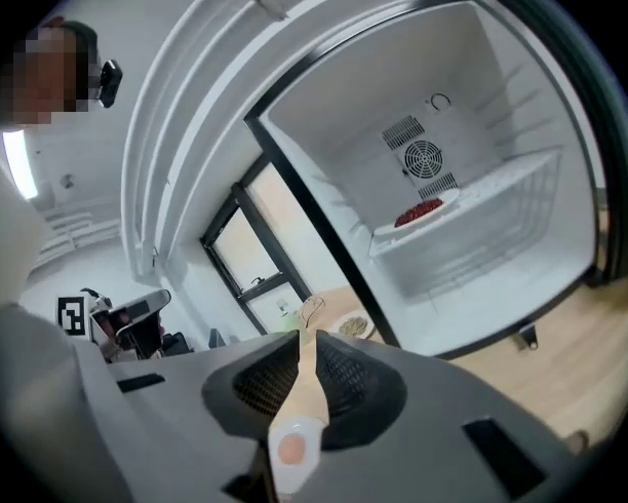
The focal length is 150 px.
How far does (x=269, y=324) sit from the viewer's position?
164.1 centimetres

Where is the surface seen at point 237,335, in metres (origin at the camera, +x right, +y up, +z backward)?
(-0.835, -0.915, -1.462)

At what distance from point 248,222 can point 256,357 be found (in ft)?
4.230

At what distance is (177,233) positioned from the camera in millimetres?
1314

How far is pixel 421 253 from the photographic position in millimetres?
325

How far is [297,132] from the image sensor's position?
203mm

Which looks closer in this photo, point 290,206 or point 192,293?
point 290,206

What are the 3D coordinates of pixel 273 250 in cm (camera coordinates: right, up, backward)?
(-32.0, 0.4, -119.8)

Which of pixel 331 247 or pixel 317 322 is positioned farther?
pixel 317 322

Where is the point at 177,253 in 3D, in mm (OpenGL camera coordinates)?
(-1600, -7, -1453)

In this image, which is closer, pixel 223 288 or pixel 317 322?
pixel 317 322

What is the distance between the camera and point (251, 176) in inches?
44.31

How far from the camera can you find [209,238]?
1.528m

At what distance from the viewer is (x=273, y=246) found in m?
1.185

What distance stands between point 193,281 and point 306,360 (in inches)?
67.82

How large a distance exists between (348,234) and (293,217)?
38.79 inches

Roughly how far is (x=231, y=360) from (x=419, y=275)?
40.8 cm

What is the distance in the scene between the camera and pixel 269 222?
48.39 inches

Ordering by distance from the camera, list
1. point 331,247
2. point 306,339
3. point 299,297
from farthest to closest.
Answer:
point 299,297 > point 306,339 > point 331,247

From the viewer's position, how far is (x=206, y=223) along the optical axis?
141.8cm

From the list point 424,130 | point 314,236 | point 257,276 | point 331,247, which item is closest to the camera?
point 331,247

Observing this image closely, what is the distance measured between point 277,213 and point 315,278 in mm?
595

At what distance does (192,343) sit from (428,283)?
2675mm
